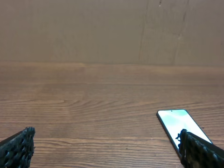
Of the spot at pixel x=108, y=156 and the plain wall at x=108, y=28, the camera is farther from the plain wall at x=108, y=28.
The distance from the camera to the spot at pixel x=83, y=44 comes out to 58.8 cm.
The camera sees the spot at pixel x=223, y=78 at a depth of 56.0 cm.
Weighing the spot at pixel x=122, y=46 against the spot at pixel x=62, y=127 for camera distance, the nearer is the spot at pixel x=62, y=127.
Of the spot at pixel x=65, y=78 and the spot at pixel x=155, y=44, the one with the larger depth is the spot at pixel x=155, y=44.
